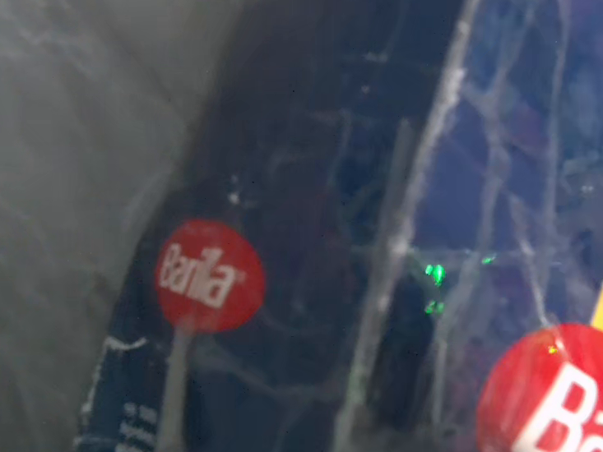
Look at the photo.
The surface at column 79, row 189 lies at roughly 11.7 centimetres from the camera.
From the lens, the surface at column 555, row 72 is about 8.4 centimetres away.
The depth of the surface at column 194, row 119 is 12.9 centimetres.
